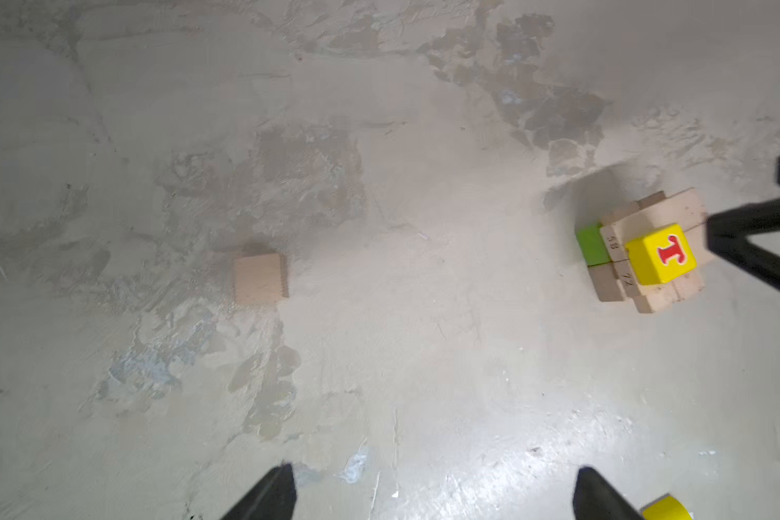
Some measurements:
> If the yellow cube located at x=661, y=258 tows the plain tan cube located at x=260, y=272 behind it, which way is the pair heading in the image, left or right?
right
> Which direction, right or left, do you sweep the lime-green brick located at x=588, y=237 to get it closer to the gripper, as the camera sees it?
left
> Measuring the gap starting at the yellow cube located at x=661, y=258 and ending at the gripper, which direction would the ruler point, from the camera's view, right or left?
left
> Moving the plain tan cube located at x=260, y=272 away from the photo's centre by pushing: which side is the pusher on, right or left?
right
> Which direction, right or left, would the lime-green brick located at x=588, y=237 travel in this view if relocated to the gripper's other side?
left
